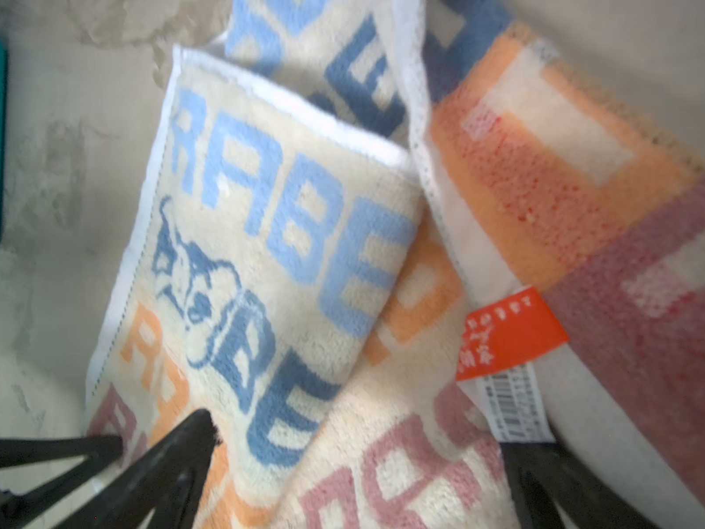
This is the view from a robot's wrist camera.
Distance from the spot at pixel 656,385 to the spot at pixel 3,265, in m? about 0.483 m
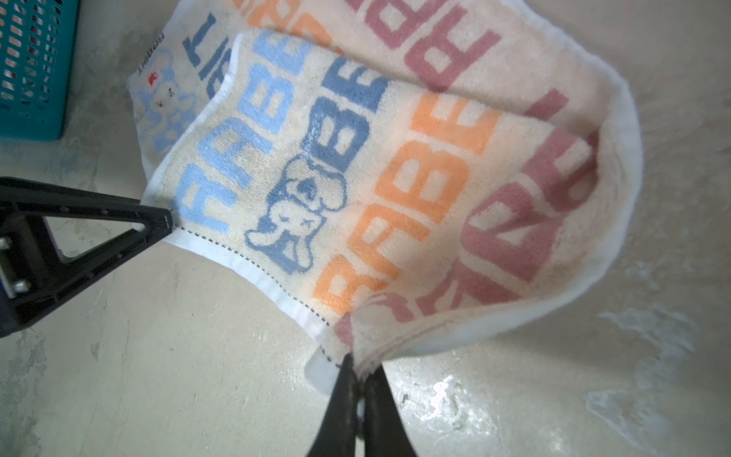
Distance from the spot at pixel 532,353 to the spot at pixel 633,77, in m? about 0.133 m
